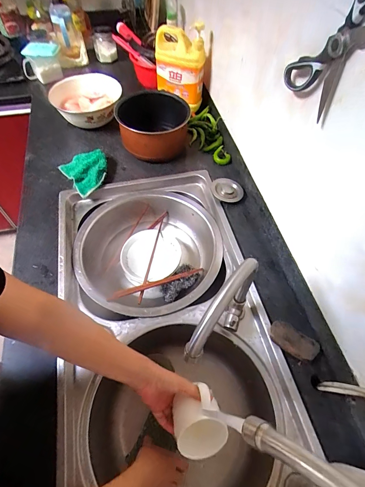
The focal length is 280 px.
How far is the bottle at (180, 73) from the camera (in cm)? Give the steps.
Edge pixels: (194, 25), (198, 109)
Actual size ≈ 26.2 cm
Size in pixels = √((198 − 194)² + (109 − 25)²) = 84 px
Distance from the camera = focal length × actual size ÷ size in pixels = 280 × 26.2 ÷ 84 = 87.3 cm
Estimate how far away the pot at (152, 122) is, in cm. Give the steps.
Edge pixels: (114, 117), (190, 117)
Actual size ≈ 22.5 cm
Size in pixels = 190 − 114 = 76 px
Distance from the camera = focal length × actual size ÷ size in pixels = 280 × 22.5 ÷ 76 = 82.9 cm
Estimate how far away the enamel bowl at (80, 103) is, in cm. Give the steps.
Edge pixels: (48, 94), (122, 94)
Actual size ≈ 23.3 cm
Size in pixels = 122 − 48 = 74 px
Distance from the camera = focal length × actual size ÷ size in pixels = 280 × 23.3 ÷ 74 = 88.2 cm
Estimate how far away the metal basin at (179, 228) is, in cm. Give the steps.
Edge pixels: (72, 254), (223, 254)
Actual size ≈ 38.2 cm
Size in pixels = 223 − 72 = 151 px
Distance from the camera = focal length × actual size ÷ size in pixels = 280 × 38.2 ÷ 151 = 70.8 cm
